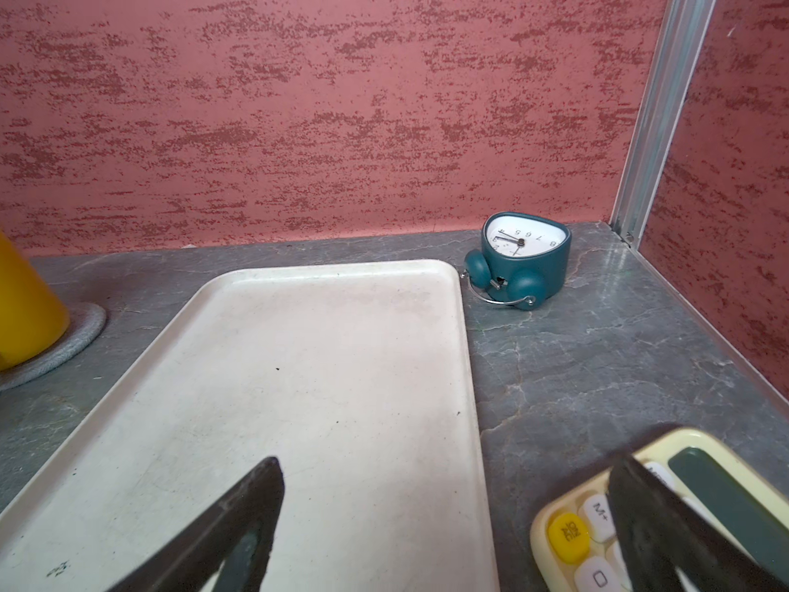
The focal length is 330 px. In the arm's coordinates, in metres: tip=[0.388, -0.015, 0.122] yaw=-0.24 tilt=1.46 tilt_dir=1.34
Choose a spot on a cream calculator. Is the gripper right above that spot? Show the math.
Cream calculator: at (742, 506)
Spot straight below the gripper: below the picture
Error right in the picture ~ 0.145 m
Error up in the picture ~ 0.027 m
Picture right, in the arm's axes = (cos(yaw), sin(yaw)) = (cos(-0.24), sin(-0.24)) = (0.971, -0.238)
Picture up, in the arm's axes = (-sin(yaw), cos(yaw)) = (0.238, 0.971)
Move = error right * picture right + error up * picture up = 0.145 * (0.971, -0.238) + 0.027 * (0.238, 0.971) = (0.147, -0.008) m
New position = tip + move = (0.388, -0.015) + (0.147, -0.008) = (0.535, -0.023) m
Distance to move = sqrt(0.147**2 + (-0.008)**2) = 0.147 m
Lined up (within 0.02 m)? 0.147 >= 0.02, so no
